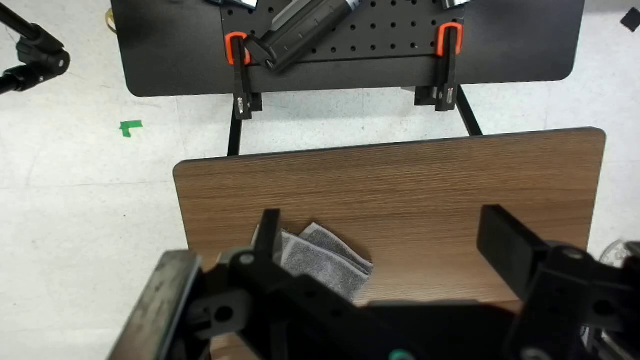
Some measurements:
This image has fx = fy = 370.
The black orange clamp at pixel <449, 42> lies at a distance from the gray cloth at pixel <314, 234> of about 33.1cm.
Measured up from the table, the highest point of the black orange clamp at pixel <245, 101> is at 3.9cm.
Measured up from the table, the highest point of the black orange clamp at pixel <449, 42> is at 2.6cm.
